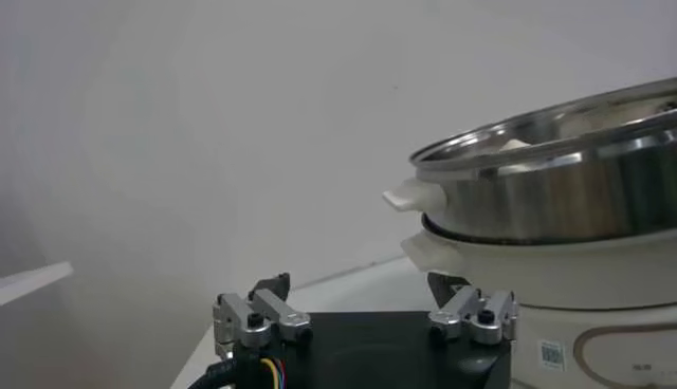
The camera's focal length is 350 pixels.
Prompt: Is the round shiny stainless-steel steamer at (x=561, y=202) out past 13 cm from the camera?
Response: Yes.

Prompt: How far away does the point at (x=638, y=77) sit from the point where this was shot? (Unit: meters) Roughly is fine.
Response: That's 0.66 m.

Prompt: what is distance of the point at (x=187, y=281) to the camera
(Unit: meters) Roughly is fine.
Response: Somewhere near 0.70 m.

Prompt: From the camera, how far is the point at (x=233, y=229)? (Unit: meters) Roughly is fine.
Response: Maybe 0.69 m.

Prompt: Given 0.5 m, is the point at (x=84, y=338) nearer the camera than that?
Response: No.

